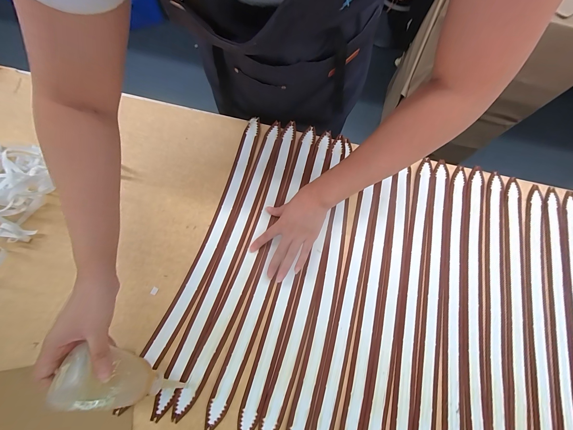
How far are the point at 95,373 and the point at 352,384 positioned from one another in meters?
0.37

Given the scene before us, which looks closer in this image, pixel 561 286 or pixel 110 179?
pixel 110 179

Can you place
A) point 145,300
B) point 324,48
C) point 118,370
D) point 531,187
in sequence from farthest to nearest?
point 531,187 → point 145,300 → point 324,48 → point 118,370

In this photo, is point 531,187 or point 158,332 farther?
point 531,187

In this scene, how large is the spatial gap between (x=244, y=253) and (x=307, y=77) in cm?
34.4

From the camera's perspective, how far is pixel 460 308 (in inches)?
17.78

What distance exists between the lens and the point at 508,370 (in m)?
0.42

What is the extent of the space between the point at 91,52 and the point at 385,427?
2.107ft

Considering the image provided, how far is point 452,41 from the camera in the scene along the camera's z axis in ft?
0.78

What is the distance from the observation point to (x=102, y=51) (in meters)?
0.27

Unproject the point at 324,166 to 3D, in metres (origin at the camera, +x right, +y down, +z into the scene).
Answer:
(0.080, -0.102, 0.516)

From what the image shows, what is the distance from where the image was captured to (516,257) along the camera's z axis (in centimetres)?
47.7

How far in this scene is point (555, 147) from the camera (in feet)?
5.04

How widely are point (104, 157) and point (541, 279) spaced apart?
30.12 inches

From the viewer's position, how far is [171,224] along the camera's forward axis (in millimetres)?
472

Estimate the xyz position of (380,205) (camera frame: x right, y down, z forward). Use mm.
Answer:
(191, -19, 499)

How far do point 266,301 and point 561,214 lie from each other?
62.0 centimetres

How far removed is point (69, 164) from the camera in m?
0.29

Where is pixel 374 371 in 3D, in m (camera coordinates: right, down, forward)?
(0.149, 0.265, 0.416)

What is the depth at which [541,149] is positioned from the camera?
1.58 meters

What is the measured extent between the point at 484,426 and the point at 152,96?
0.85 m

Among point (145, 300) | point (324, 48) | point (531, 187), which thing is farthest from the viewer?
point (531, 187)

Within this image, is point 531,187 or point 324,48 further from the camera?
point 531,187
